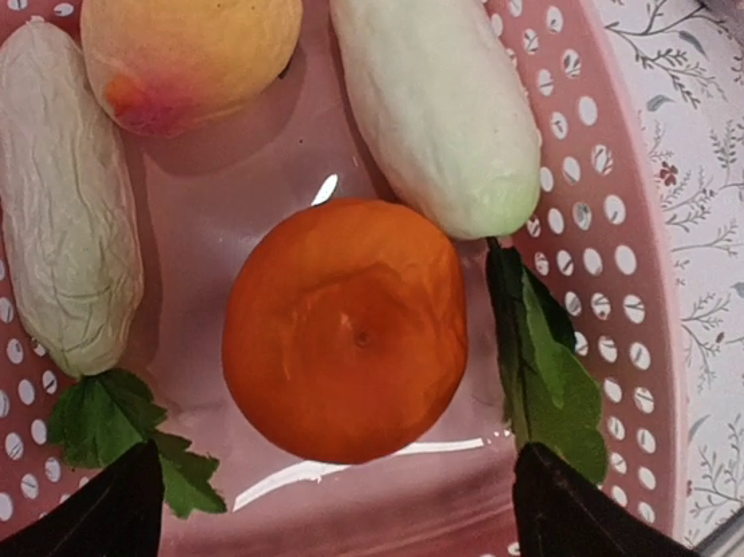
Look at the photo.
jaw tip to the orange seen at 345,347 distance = 3 cm
